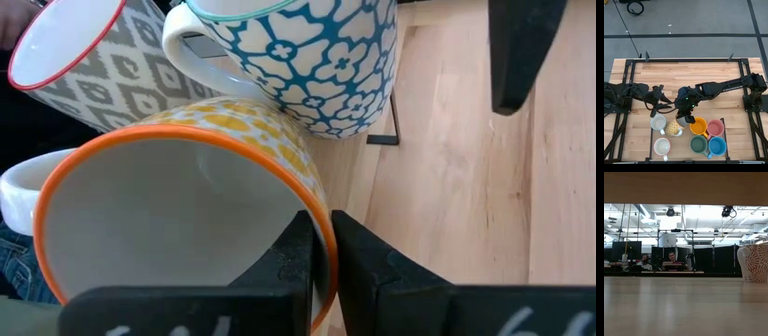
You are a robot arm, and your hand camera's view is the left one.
Q1. How far from the camera would you say the blue-flowered mug near [308, 66] is?
Options: 12.1 cm | 18.3 cm
A1. 12.1 cm

Q2. How far from the camera would you say point [246, 59] is?
Options: 11.8 cm | 21.1 cm
A2. 11.8 cm

Q3. How far from the camera would you say point [249, 99] is?
Options: 7.6 cm | 4.2 cm | 24.6 cm | 13.6 cm
A3. 13.6 cm

Q4. How far from the camera would you say point [155, 75] is?
Options: 7.7 cm | 16.0 cm
A4. 16.0 cm

Q5. How far from the camera would you say point [422, 83] is?
Options: 11.3 cm | 35.5 cm | 24.2 cm | 16.6 cm
A5. 35.5 cm

Q6. How far from the camera would you say point [345, 172] is?
Options: 34.5 cm | 20.4 cm | 12.1 cm
A6. 34.5 cm

Q7. Estimate depth: point [457, 122].
Options: 32.0 cm | 62.1 cm
A7. 32.0 cm

Q8. Could you estimate how far point [158, 45] is from the camera?
Options: 15.7 cm | 29.5 cm
A8. 15.7 cm

